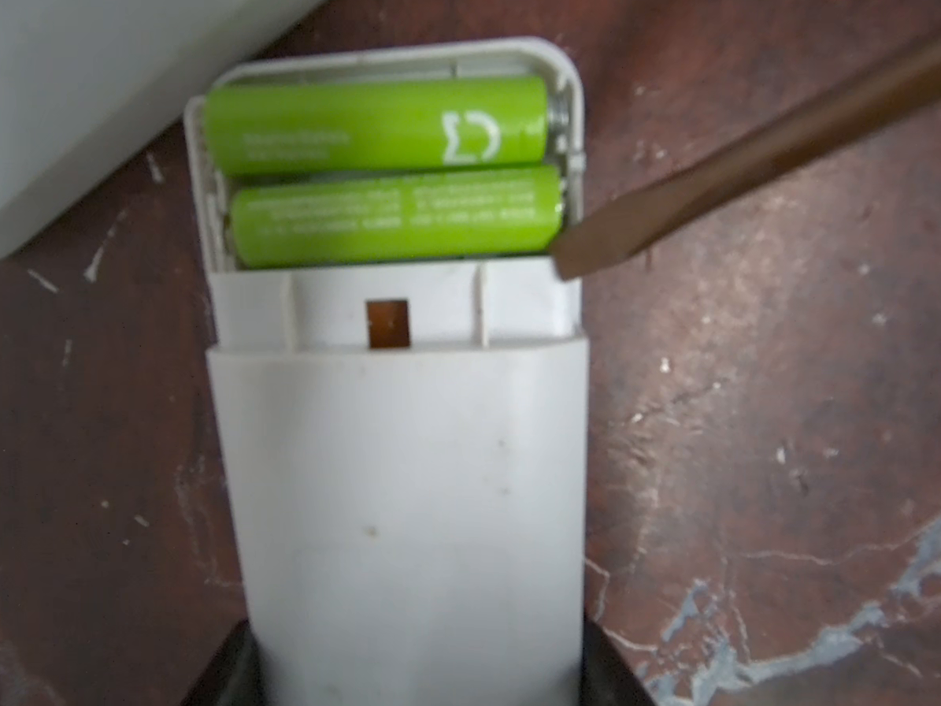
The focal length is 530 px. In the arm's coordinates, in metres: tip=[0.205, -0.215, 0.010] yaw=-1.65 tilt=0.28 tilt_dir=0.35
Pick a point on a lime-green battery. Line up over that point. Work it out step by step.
Lime-green battery: at (459, 213)
Where the gripper would land: (423, 658)
Error right in the picture ≈ 0.006 m
Error up in the picture ≈ 0.071 m
Picture right, in the arm's axes = (cos(yaw), sin(yaw)) = (cos(-1.65), sin(-1.65)) = (-0.079, -0.997)
Picture up, in the arm's axes = (-sin(yaw), cos(yaw)) = (0.997, -0.079)
Move = error right × picture right + error up × picture up = 0.006 × (-0.079, -0.997) + 0.071 × (0.997, -0.079) = (0.070, -0.012) m
Target = tip + move = (0.205, -0.215) + (0.070, -0.012) = (0.275, -0.227) m
Distance to move = √(0.070² + (-0.012)²) = 0.071 m
Lined up before moving (within 0.02 m)? 0.071 ≥ 0.02, so no
